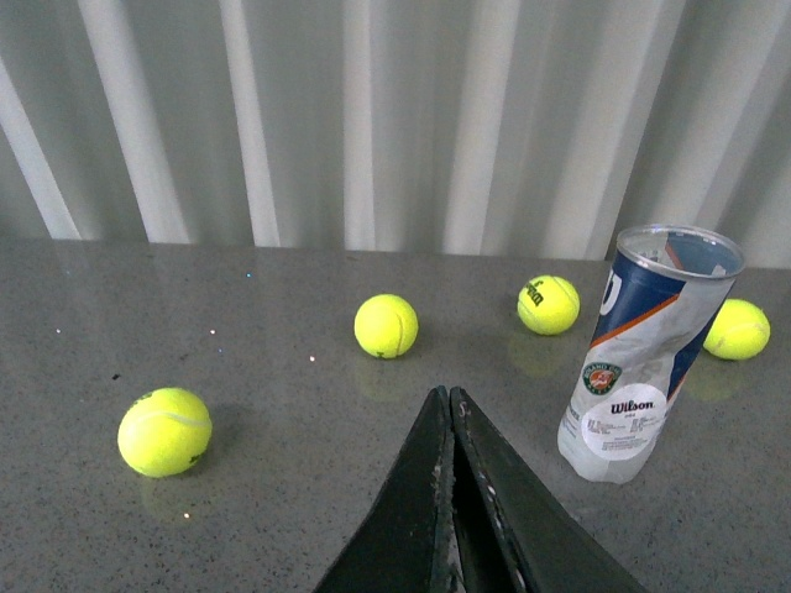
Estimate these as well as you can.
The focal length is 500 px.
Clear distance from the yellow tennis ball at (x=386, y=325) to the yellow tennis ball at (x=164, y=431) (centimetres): 17
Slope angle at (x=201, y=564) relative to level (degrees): 0
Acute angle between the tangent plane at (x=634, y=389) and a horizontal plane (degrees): 90
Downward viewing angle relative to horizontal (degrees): 32
